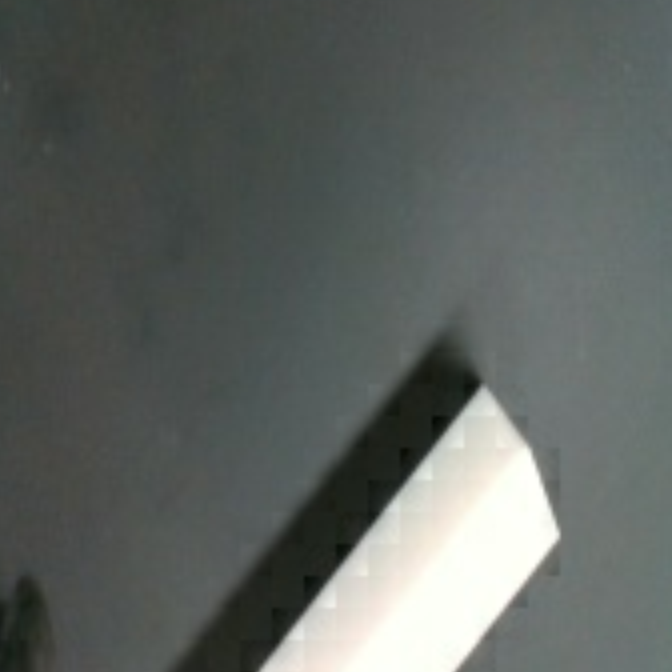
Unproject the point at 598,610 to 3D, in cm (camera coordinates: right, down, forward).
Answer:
(9.6, 5.6, 23.2)

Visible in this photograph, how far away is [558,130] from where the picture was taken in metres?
0.198

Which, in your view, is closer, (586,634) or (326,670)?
(326,670)

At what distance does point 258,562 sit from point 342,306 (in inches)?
2.10

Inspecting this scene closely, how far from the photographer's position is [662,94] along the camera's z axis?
20.3 cm

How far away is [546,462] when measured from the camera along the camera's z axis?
217mm

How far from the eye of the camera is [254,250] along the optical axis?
18.5 cm

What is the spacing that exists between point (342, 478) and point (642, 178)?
11.3cm

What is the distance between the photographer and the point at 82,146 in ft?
0.560

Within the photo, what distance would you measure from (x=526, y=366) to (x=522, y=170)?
0.037 meters

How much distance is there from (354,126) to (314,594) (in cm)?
8.6

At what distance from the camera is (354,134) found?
18.5 centimetres

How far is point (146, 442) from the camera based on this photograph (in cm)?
18.7

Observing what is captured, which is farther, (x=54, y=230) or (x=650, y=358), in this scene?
(x=650, y=358)

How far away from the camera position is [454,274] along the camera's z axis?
0.654 feet

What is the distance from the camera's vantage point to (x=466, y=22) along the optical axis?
0.187 metres

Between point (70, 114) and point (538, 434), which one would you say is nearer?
point (70, 114)

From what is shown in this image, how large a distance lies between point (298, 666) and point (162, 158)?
93 millimetres

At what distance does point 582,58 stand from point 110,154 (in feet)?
0.464

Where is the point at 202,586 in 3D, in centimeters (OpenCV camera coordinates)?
(-4.2, 4.4, 19.9)

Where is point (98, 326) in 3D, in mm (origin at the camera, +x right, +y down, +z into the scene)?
(-67, -2, 179)
